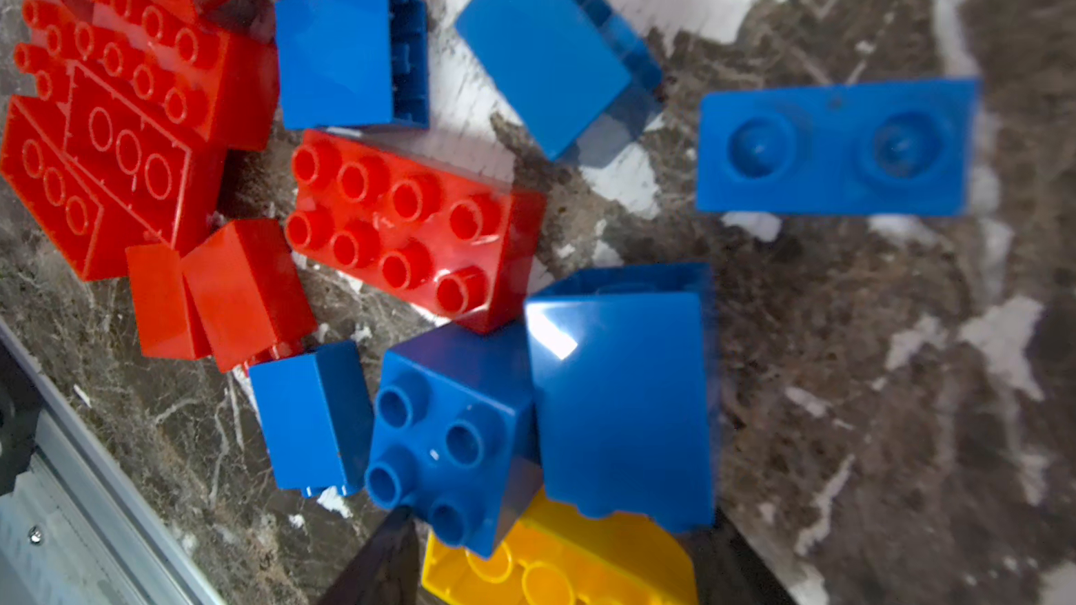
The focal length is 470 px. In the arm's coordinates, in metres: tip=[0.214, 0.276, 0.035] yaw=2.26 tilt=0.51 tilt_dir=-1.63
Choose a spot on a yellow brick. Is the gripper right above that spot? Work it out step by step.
Yellow brick: at (584, 590)
Going straight down, the gripper lands at: (571, 496)
Gap right in the image ≈ 0.003 m
Gap up in the image ≈ -0.020 m
Image right, in the arm's axes = (cos(yaw), sin(yaw)) = (cos(2.26), sin(2.26)) = (-0.636, 0.772)
Image up, in the arm's axes = (-sin(yaw), cos(yaw)) = (-0.772, -0.636)
Move = gap right × image right + gap up × image up = 0.003 × (-0.636, 0.772) + (-0.020) × (-0.772, -0.636) = (0.014, 0.015) m
New position = tip + move = (0.214, 0.276) + (0.014, 0.015) = (0.228, 0.291) m
Length of the move = √(0.014² + 0.015²) = 0.021 m
Lined up (within 0.02 m)? 0.021 ≥ 0.02, so no
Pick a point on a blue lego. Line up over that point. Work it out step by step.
Blue lego: at (828, 151)
Going straight down, the gripper lands at: (571, 496)
Gap right in the image ≈ 0.042 m
Gap up in the image ≈ 0.069 m
Image right, in the arm's axes = (cos(yaw), sin(yaw)) = (cos(2.26), sin(2.26)) = (-0.636, 0.772)
Image up, in the arm's axes = (-sin(yaw), cos(yaw)) = (-0.772, -0.636)
Move = gap right × image right + gap up × image up = 0.042 × (-0.636, 0.772) + 0.069 × (-0.772, -0.636) = (-0.080, -0.011) m
New position = tip + move = (0.214, 0.276) + (-0.080, -0.011) = (0.134, 0.265) m
Length of the move = √((-0.080)² + (-0.011)²) = 0.081 m
Already lined up (within 0.02 m)? 0.081 ≥ 0.02, so no
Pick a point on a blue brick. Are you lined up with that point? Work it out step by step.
Blue brick: at (350, 33)
Going straight down, the gripper lands at: (571, 496)
Gap right in the image ≈ -0.061 m
Gap up in the image ≈ 0.101 m
Image right, in the arm's axes = (cos(yaw), sin(yaw)) = (cos(2.26), sin(2.26)) = (-0.636, 0.772)
Image up, in the arm's axes = (-sin(yaw), cos(yaw)) = (-0.772, -0.636)
Move = gap right × image right + gap up × image up = -0.061 × (-0.636, 0.772) + 0.101 × (-0.772, -0.636) = (-0.039, -0.111) m
New position = tip + move = (0.214, 0.276) + (-0.039, -0.111) = (0.175, 0.165) m
Length of the move = √((-0.039)² + (-0.111)²) = 0.118 m
Lined up (within 0.02 m)? 0.118 ≥ 0.02, so no
